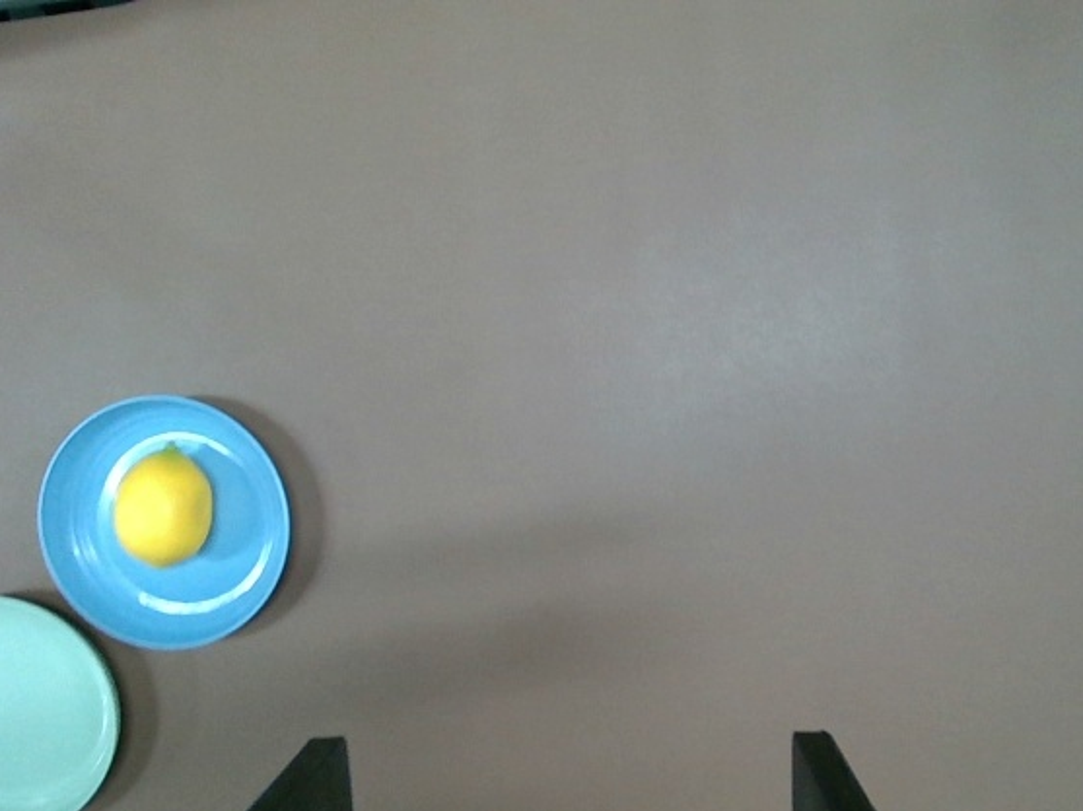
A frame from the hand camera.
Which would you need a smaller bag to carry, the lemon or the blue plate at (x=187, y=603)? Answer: the lemon
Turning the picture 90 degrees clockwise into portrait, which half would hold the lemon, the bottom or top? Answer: top
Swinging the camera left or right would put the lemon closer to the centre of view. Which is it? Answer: left
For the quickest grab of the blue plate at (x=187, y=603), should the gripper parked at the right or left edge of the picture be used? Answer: left
